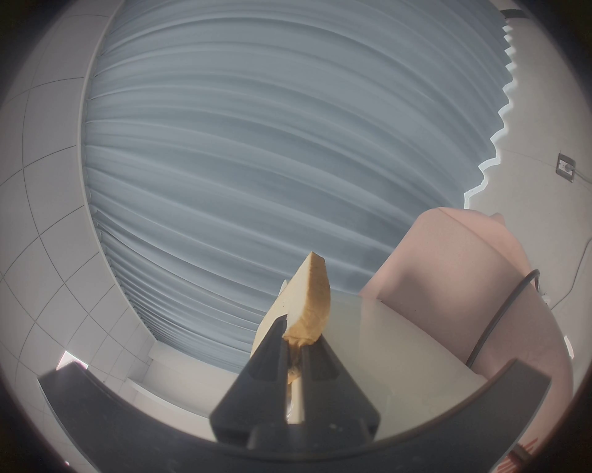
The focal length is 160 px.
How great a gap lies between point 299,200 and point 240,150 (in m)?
0.34

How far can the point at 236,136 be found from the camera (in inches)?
22.69

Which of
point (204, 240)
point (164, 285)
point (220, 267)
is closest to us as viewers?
point (204, 240)

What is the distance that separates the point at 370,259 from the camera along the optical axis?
32.94 inches

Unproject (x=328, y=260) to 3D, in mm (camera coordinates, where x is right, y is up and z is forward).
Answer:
(178, -130, 864)

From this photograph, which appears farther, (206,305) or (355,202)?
(206,305)

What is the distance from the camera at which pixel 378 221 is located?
72.7 cm

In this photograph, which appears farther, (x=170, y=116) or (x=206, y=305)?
(x=206, y=305)

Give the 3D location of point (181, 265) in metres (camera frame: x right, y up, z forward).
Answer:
(-0.845, -0.218, 1.019)

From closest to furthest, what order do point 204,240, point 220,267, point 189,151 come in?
point 189,151 → point 204,240 → point 220,267

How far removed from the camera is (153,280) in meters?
1.18

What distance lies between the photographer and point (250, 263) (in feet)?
3.11

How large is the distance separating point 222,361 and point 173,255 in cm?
254.1

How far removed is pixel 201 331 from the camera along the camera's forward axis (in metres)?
1.61

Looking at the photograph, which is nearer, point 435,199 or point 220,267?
point 435,199

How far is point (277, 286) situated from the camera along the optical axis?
3.359ft

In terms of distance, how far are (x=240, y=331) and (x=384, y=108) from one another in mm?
2006

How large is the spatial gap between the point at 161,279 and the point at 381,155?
1.79 meters

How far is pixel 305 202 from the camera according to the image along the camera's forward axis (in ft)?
2.34

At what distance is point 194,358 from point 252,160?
4.15 meters

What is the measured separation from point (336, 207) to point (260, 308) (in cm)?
88.4

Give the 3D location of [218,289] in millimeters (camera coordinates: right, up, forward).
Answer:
(-564, -385, 1071)

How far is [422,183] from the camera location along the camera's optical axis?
0.61m
